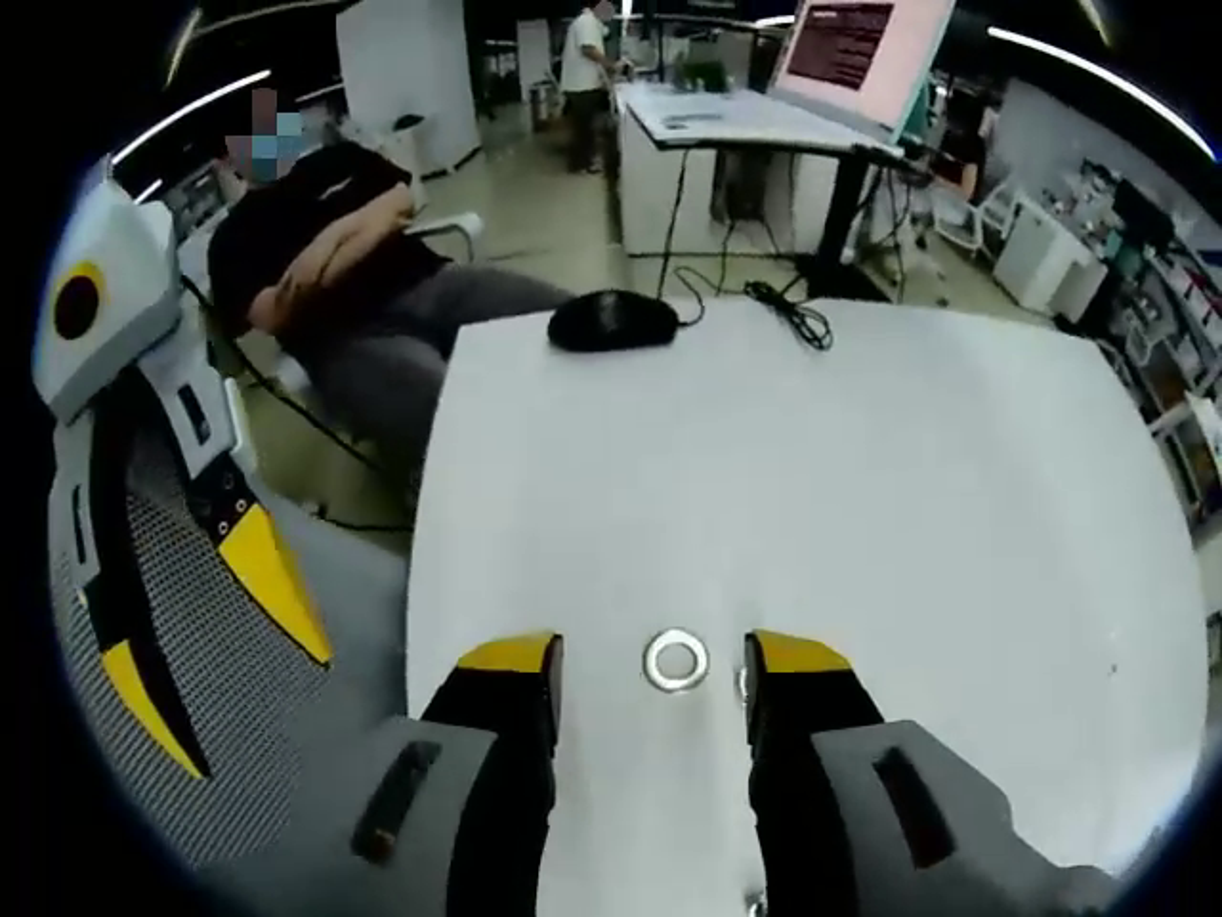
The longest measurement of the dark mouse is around 11.3 cm.
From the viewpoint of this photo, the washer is 20.2 cm away.
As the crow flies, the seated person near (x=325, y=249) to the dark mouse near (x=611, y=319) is 71.1 cm.
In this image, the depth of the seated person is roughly 54.7 cm.
